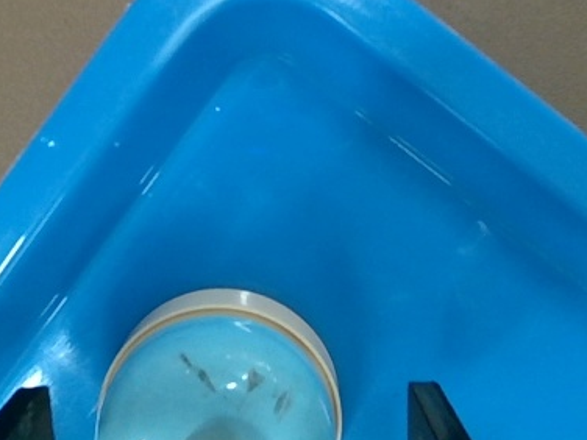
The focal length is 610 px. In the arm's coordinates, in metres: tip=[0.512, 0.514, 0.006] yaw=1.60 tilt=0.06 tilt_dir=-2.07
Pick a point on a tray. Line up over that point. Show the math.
Tray: pixel (281, 133)
Going straight down, the gripper lands at: (229, 395)
Offset right in the picture ≈ 0.015 m
Offset up in the picture ≈ 0.071 m
Picture right, in the arm's axes = (cos(yaw), sin(yaw)) = (cos(1.60), sin(1.60)) = (-0.029, 1.000)
Picture up, in the arm's axes = (-sin(yaw), cos(yaw)) = (-1.000, -0.029)
Move = offset right × picture right + offset up × picture up = 0.015 × (-0.029, 1.000) + 0.071 × (-1.000, -0.029) = (-0.071, 0.013) m
New position = tip + move = (0.512, 0.514) + (-0.071, 0.013) = (0.441, 0.527) m
Distance to move = √((-0.071)² + 0.013²) = 0.072 m
Lined up to begin with (within 0.02 m)? 0.072 ≥ 0.02, so no
